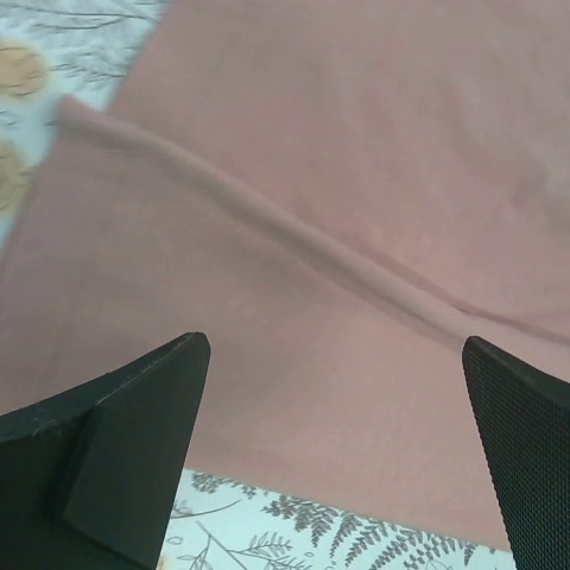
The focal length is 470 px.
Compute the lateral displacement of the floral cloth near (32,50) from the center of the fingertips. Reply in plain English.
10.9 cm to the left, approximately.
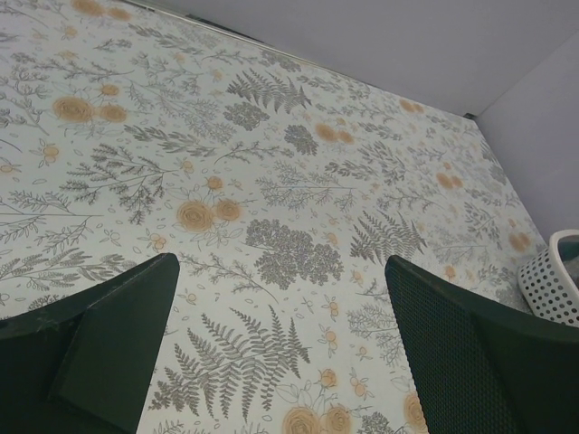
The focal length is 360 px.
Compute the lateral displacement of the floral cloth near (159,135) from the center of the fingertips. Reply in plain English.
14.8 cm to the left, approximately.
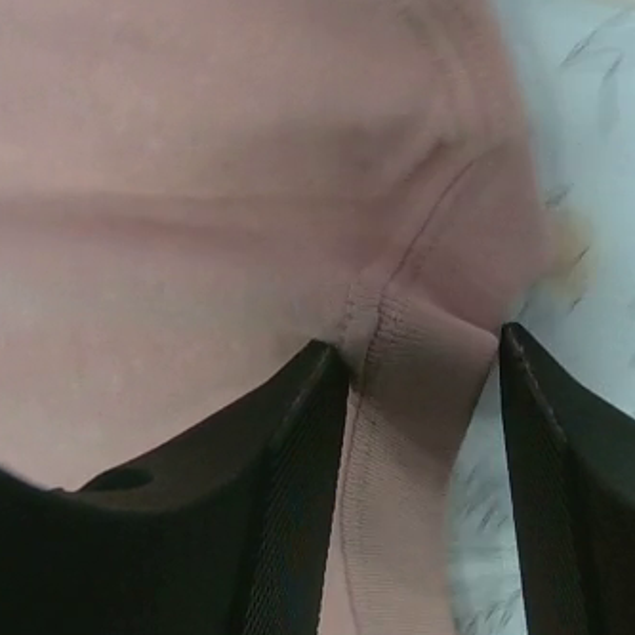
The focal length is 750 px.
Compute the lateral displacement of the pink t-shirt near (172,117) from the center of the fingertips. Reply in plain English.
4.9 cm to the left, approximately.
